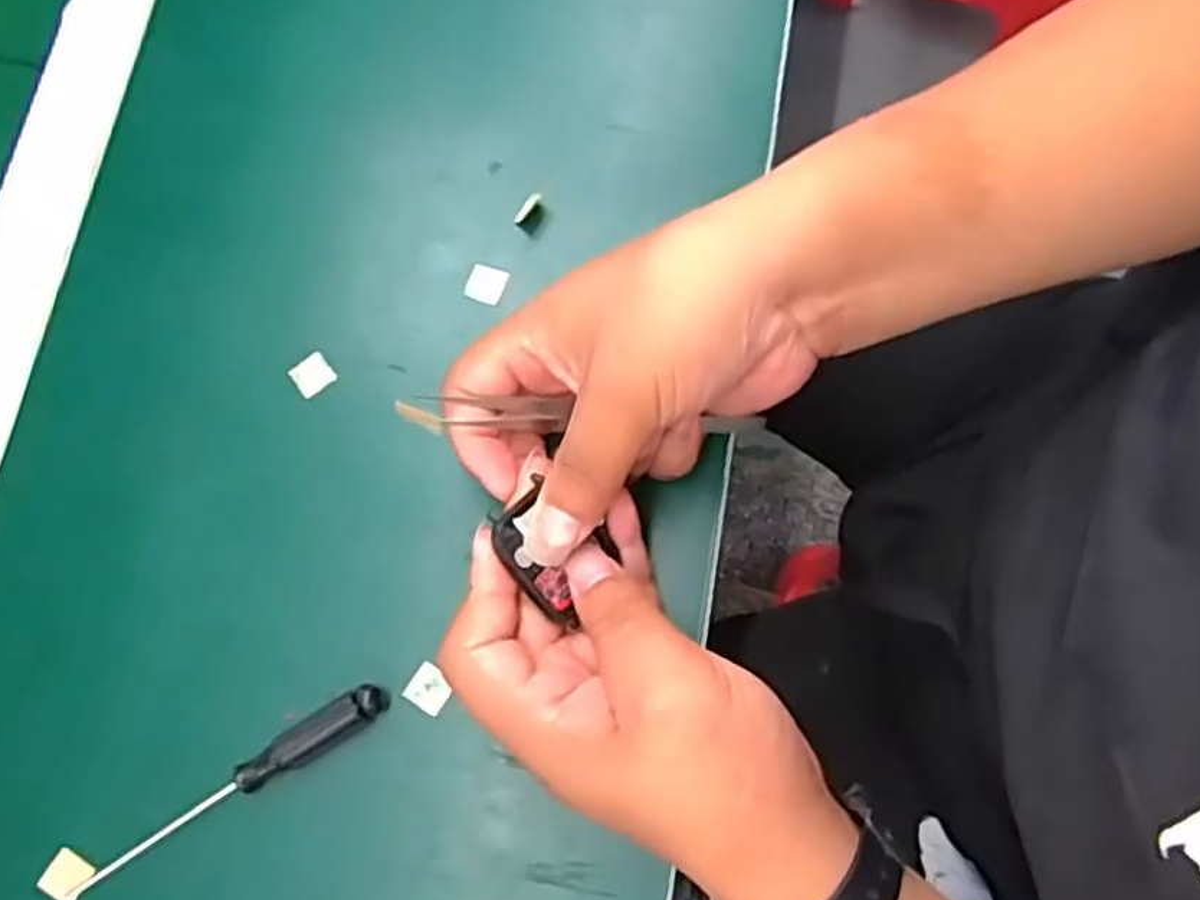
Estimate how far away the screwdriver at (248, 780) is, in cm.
32.7
